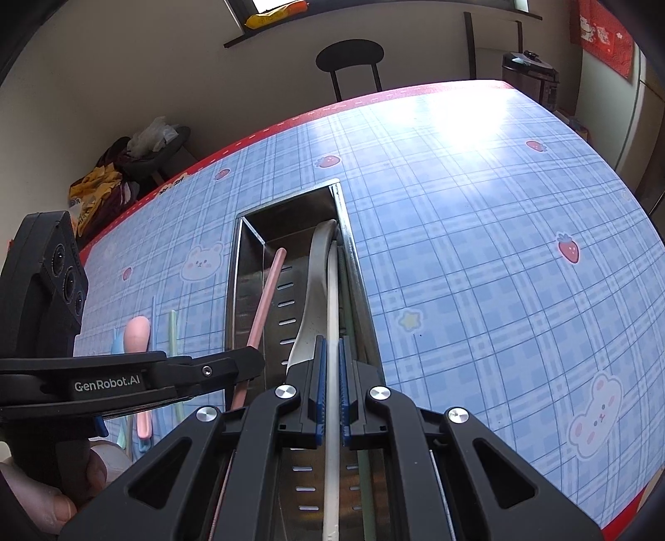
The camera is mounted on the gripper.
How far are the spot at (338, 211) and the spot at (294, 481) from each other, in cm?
19.4 cm

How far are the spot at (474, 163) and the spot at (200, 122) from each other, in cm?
115.0 cm

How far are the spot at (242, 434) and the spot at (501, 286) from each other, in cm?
18.2 cm

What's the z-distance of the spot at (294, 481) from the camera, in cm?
13.2 cm

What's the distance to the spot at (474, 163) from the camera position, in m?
0.220 m

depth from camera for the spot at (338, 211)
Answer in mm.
179 mm

